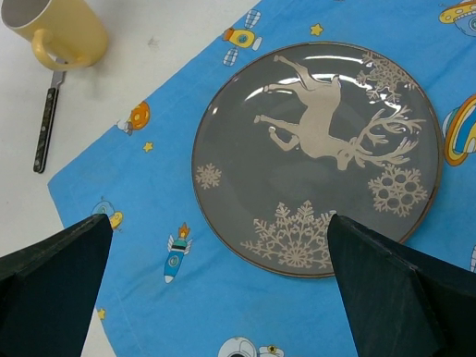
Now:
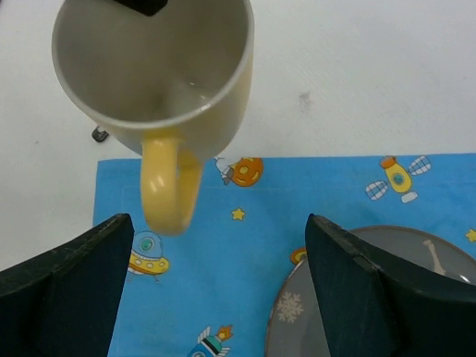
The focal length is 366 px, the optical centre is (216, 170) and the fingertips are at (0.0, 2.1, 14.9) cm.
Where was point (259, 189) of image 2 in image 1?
[153, 121]
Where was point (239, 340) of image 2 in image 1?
[196, 228]
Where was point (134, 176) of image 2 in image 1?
[72, 175]
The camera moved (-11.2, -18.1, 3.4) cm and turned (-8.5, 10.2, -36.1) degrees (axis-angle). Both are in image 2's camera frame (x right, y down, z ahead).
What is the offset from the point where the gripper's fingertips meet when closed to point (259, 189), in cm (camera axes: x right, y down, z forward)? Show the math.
Same point in image 1: (153, 121)
Lens distortion: small
Corrected for the turn = (153, 121) rotated by (8.5, -10.2, 36.1) degrees = (146, 13)
Parallax in y = 13 − 189 = -176 px
Pixels from centre = 13 − 170 = -157 px
Depth = (focal length × move down − pixels from centre × move ahead) ÷ parallax = (366 × (-18.1) − (-157) × 3.4) ÷ (-176) = (-6624.6 − (-533.8)) ÷ (-176) = -6090.8 ÷ (-176) = 34.6 cm
Right of the camera = (x − centre x) × depth ÷ focal length = (259 − 216) × 34.6 ÷ 366 = 4.1 cm
Down from the camera = (y − centre y) × depth ÷ focal length = (189 − 170) × 34.6 ÷ 366 = 1.8 cm
Offset = (right, down, depth) − fingertips = (4.1, 1.8, 34.6) − (0.0, 2.1, 14.9) = (4.1, -0.3, 19.7) cm
Between the fingers? no
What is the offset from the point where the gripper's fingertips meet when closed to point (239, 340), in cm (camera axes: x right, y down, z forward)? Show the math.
Same point in image 1: (196, 228)
Lens distortion: small
Corrected for the turn = (196, 228) rotated by (8.5, -10.2, 36.1) degrees = (119, 134)
Parallax in y = 134 − 340 = -206 px
Pixels from centre = 134 − 170 = -36 px
Depth = (focal length × move down − pixels from centre × move ahead) ÷ parallax = (366 × (-18.1) − (-36) × 3.4) ÷ (-206) = (-6624.6 − (-122.4)) ÷ (-206) = -6502.2 ÷ (-206) = 31.6 cm
Right of the camera = (x − centre x) × depth ÷ focal length = (239 − 216) × 31.6 ÷ 366 = 2.0 cm
Down from the camera = (y − centre y) × depth ÷ focal length = (340 − 170) × 31.6 ÷ 366 = 14.7 cm
Offset = (right, down, depth) − fingertips = (2.0, 14.7, 31.6) − (0.0, 2.1, 14.9) = (2.0, 12.6, 16.7) cm
Between the fingers? no
